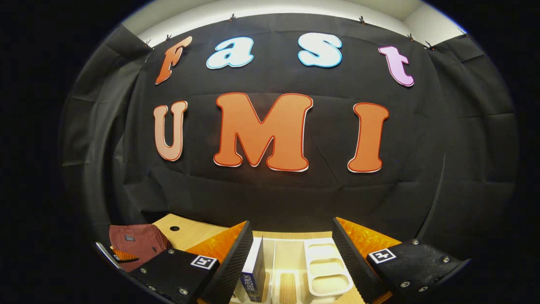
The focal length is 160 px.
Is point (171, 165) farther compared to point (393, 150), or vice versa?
point (171, 165)

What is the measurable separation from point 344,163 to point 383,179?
0.679ft

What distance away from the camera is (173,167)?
0.658m

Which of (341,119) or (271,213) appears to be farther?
(271,213)

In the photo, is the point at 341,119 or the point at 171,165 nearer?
the point at 341,119

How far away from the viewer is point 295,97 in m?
0.504

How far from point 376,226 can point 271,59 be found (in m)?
0.971

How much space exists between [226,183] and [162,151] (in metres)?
0.399

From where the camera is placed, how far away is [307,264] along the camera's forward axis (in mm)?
277

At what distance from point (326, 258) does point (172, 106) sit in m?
0.850

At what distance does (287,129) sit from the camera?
1.703 ft

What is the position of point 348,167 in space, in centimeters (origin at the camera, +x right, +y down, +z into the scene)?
(28.1, 6.2, 51.1)

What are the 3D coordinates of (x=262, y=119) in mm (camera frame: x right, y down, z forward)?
(-27, -128, 531)

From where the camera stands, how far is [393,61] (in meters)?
0.424

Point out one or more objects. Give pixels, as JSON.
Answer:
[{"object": "blue-spined book", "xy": [254, 270]}, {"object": "rack", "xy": [323, 270]}]

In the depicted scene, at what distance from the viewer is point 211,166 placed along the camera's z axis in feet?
1.962

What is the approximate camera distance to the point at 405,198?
0.492 metres

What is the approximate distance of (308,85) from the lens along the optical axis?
499 millimetres
